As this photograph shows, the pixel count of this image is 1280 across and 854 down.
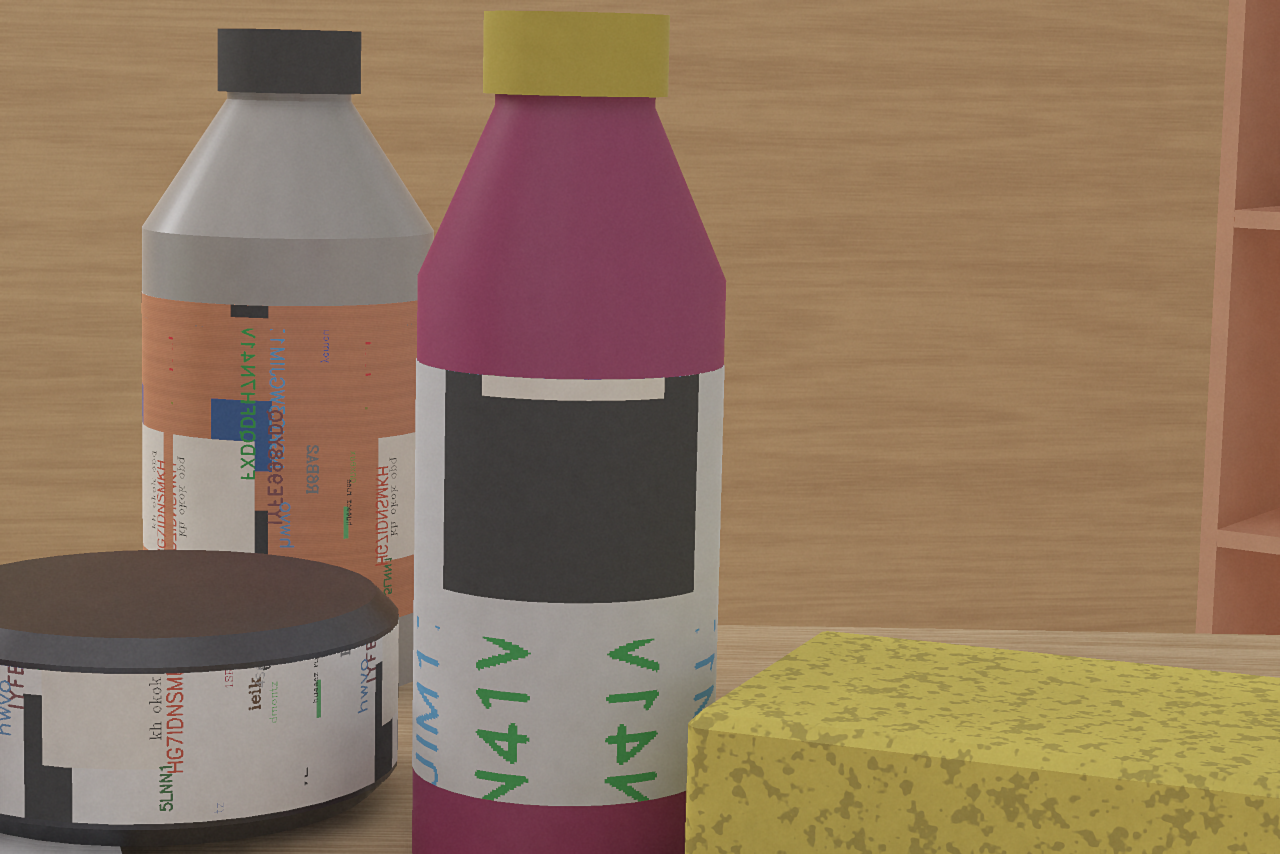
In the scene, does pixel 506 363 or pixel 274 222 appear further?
pixel 274 222

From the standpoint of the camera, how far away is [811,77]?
9.270 feet

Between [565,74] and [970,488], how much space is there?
2555 millimetres

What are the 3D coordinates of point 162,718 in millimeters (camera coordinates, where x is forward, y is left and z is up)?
(420, 77, -47)

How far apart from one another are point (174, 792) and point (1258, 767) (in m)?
0.17

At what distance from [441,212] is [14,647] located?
7.765 feet

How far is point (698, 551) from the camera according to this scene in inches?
16.37

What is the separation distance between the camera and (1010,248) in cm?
289.5

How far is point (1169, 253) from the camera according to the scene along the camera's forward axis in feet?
9.61

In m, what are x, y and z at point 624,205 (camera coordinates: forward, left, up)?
(0.404, 0.002, 0.035)

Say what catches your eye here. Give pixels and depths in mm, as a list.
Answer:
- bottle [566,459]: 402 mm

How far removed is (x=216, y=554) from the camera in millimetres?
493

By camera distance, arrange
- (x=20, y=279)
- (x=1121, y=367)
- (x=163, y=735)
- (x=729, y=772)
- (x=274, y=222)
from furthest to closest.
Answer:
(x=1121, y=367)
(x=20, y=279)
(x=274, y=222)
(x=163, y=735)
(x=729, y=772)

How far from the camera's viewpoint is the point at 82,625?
43.0 cm

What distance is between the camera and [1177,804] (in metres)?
0.36

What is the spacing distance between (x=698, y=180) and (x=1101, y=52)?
0.48 meters

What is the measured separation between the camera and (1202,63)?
9.533ft

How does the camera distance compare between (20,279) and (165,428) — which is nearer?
(165,428)
